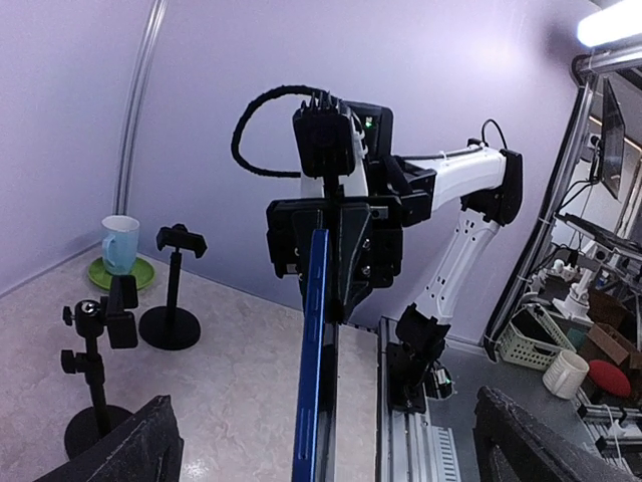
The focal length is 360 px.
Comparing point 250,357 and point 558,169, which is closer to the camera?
point 250,357

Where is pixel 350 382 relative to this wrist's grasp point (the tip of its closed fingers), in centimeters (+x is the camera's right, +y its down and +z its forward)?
(4.9, 19.7, 49.9)

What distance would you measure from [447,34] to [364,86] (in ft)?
0.72

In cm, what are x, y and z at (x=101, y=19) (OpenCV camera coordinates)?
(-45.8, -46.1, 53.5)

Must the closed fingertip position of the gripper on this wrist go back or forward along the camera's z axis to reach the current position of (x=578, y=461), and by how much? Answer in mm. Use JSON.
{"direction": "back", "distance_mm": 44}

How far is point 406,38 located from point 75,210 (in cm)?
82.3

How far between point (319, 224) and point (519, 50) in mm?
700

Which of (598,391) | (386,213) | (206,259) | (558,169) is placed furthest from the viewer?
(598,391)

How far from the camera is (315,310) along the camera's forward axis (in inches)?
5.60

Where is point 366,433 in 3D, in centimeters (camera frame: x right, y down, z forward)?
(6.8, 29.2, 48.5)

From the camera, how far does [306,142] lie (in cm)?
21.2

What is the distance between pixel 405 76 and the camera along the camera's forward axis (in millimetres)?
672

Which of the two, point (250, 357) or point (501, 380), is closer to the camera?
point (250, 357)

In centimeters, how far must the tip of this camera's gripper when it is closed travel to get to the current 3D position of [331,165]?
16.4

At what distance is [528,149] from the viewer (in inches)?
26.56

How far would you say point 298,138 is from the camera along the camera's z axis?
212 mm

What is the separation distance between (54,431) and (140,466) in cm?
41.3

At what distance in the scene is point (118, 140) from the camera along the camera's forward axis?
76.1 centimetres

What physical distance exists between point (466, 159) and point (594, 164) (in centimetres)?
27.7

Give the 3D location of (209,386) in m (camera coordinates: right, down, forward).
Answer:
(-0.171, 0.219, 0.490)

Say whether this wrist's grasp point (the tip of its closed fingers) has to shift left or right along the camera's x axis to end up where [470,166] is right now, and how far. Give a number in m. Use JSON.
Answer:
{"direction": "right", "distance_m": 0.189}

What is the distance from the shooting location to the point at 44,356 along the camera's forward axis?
0.40 m

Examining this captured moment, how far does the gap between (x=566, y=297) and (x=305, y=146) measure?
1455 millimetres

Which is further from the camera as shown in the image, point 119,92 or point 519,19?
point 119,92

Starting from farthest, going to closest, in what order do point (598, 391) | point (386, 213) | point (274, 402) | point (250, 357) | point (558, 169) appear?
1. point (598, 391)
2. point (558, 169)
3. point (250, 357)
4. point (274, 402)
5. point (386, 213)

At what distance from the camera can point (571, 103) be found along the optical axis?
625 millimetres

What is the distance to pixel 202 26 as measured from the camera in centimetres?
69.0
